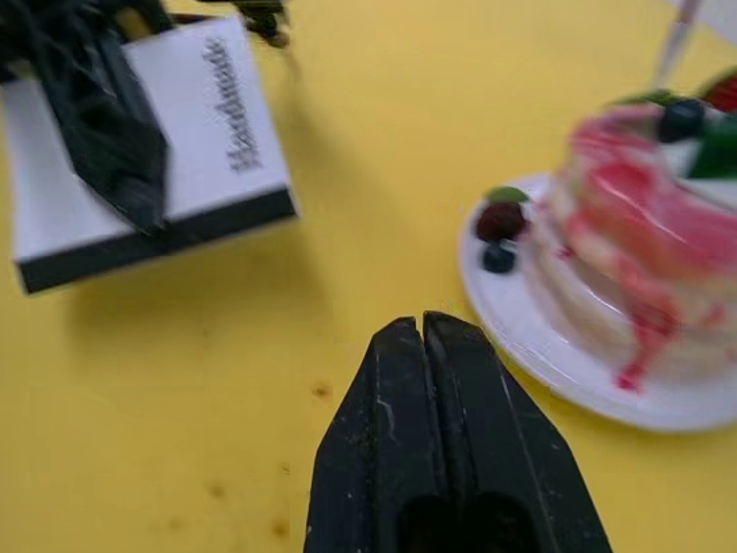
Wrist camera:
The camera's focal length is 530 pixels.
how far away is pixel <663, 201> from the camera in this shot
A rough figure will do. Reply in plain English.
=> Close to 144 millimeters.
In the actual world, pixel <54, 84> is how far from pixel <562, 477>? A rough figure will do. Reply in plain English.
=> About 172 millimeters, straight-line.
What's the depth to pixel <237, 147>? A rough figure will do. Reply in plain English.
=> Depth: 165 millimeters.
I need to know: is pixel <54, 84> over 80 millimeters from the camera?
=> Yes.
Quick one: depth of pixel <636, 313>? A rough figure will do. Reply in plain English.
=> Roughly 158 millimeters.
